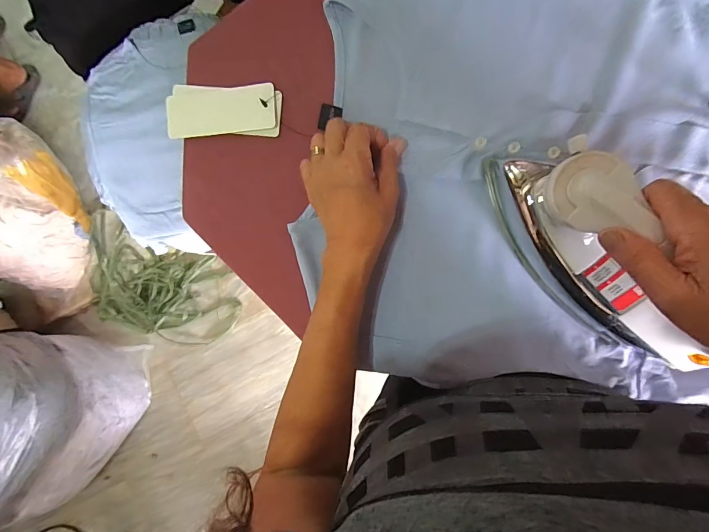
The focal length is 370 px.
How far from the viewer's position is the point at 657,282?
22.3cm

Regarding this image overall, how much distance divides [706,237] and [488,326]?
0.612ft

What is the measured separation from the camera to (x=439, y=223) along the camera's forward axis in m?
0.370

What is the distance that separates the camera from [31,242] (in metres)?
1.103

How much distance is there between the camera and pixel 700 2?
32.4cm

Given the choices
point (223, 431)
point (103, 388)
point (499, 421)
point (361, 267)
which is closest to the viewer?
point (499, 421)

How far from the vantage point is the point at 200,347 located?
1252 mm

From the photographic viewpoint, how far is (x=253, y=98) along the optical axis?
378 millimetres

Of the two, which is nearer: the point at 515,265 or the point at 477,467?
the point at 477,467

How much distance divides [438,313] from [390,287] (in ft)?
0.180

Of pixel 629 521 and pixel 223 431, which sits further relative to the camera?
pixel 223 431

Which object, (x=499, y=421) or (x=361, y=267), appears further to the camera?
(x=361, y=267)

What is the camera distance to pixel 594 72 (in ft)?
1.119

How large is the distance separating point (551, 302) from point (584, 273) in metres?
0.060

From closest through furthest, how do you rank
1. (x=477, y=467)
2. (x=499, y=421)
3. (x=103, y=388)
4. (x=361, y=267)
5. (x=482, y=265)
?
(x=477, y=467), (x=499, y=421), (x=361, y=267), (x=482, y=265), (x=103, y=388)

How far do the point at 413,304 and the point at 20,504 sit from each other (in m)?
1.268

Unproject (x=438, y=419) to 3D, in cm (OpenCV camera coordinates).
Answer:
(4.8, 8.8, 21.4)

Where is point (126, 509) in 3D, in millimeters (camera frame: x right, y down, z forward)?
(-783, 836, 1286)

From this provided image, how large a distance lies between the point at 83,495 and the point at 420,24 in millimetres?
1638

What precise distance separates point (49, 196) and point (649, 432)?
1337 millimetres

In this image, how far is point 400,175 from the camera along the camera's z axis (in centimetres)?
37.2

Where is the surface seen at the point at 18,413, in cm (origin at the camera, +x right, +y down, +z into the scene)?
(-80.2, 35.4, 89.9)

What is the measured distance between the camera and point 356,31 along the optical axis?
366 mm
